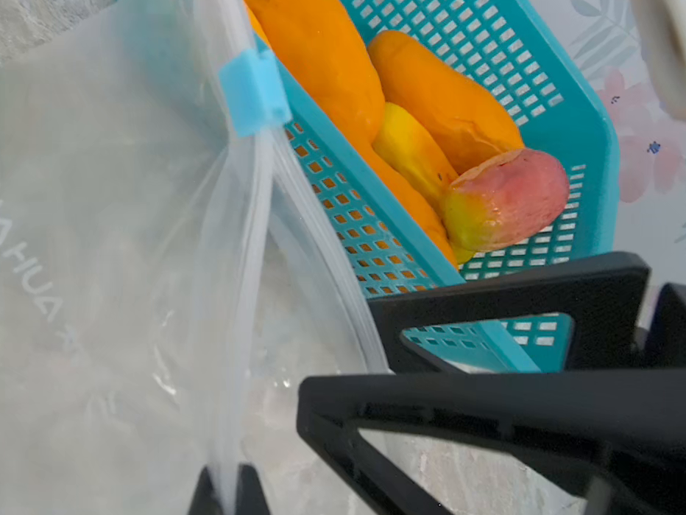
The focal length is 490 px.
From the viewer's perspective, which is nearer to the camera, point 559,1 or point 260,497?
point 260,497

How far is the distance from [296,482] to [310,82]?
215 millimetres

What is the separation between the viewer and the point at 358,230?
0.266 meters

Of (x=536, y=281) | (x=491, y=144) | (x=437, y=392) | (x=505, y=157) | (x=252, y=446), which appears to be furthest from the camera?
(x=491, y=144)

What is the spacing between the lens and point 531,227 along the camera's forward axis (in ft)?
1.110

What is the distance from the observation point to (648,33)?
0.349 ft

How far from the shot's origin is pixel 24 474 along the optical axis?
19.4 centimetres

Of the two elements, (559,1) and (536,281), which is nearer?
(536,281)

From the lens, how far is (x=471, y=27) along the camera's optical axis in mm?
420

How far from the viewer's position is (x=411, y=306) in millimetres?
165

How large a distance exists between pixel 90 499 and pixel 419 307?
16.6 cm

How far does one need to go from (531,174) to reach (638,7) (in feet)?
0.790

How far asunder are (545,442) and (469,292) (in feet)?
0.200

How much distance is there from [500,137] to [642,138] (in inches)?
13.65

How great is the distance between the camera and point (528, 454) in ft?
0.352

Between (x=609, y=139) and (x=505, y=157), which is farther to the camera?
(x=609, y=139)

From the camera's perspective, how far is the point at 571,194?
1.350 feet

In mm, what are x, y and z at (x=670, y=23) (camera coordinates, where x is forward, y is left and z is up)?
(102, -57, 40)

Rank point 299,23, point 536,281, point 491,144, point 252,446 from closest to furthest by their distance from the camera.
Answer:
1. point 536,281
2. point 252,446
3. point 299,23
4. point 491,144

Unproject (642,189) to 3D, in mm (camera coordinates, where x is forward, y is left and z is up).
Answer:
(672, -339, 80)

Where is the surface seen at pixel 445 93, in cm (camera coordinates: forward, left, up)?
(38.8, -7.3, 11.7)

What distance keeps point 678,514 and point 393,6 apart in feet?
1.316

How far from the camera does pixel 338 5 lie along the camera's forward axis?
317 mm
